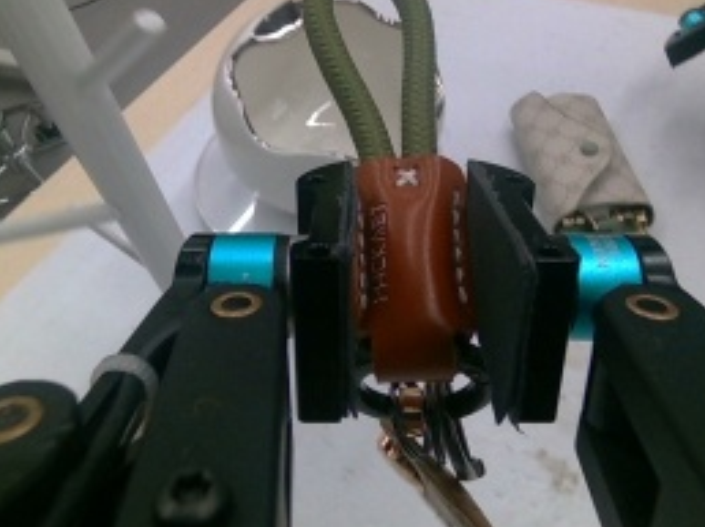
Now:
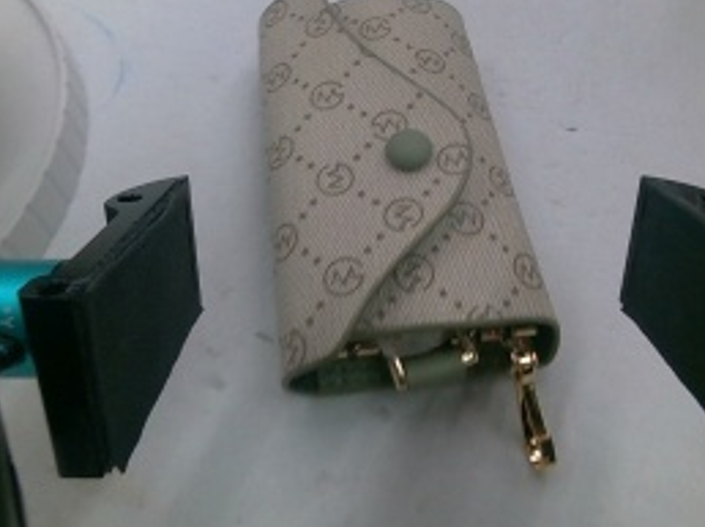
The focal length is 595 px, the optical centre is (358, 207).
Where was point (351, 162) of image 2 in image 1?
[567, 153]
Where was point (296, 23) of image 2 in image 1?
[532, 107]
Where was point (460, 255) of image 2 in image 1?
[613, 182]
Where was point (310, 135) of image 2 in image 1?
[548, 146]
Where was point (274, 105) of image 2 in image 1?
[529, 138]
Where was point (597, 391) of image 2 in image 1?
[672, 238]
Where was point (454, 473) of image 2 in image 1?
hidden
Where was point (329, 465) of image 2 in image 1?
hidden
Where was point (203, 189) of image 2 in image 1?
hidden
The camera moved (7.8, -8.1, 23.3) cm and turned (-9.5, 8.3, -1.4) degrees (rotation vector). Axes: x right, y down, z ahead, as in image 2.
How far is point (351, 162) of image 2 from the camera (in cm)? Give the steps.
Match in image 1: (567, 153)
Lens distortion: small
With the camera's turn undone = (567, 153) rotated by (9.5, -8.3, 1.4) degrees = (481, 59)
Shift in x = 481 - 351 = 130 px
Pixels from centre = 481 - 358 = 123 px
Depth = (focal length * move right - pixels from centre * move ahead) / shift = (595 * 7.8 - 123 * 23.3) / 130 = (4641 - 2865.9) / 130 = 1775.1 / 130 = 13.7 cm
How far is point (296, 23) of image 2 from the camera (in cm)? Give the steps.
Match in image 1: (532, 107)
Lens distortion: small
With the camera's turn undone = (532, 107) rotated by (9.5, -8.3, 1.4) degrees = (450, 10)
Shift in x = 450 - 296 = 154 px
Pixels from centre = 450 - 358 = 92 px
Depth = (focal length * move right - pixels from centre * move ahead) / shift = (595 * 7.8 - 92 * 23.3) / 154 = (4641 - 2143.6) / 154 = 2497.4 / 154 = 16.2 cm
